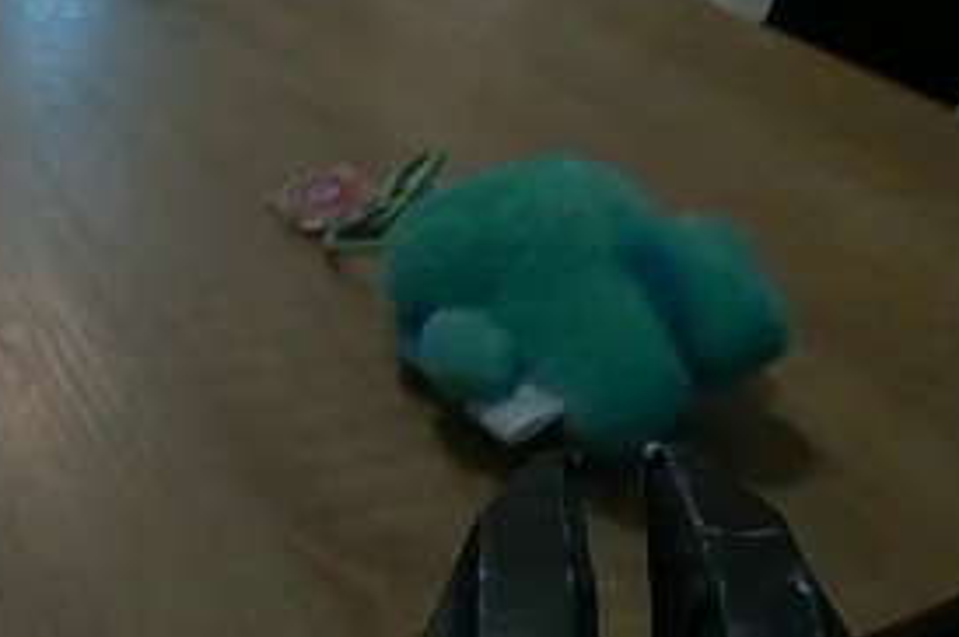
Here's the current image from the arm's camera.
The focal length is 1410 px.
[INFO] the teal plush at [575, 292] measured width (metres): 0.10
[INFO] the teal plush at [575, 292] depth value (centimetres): 32
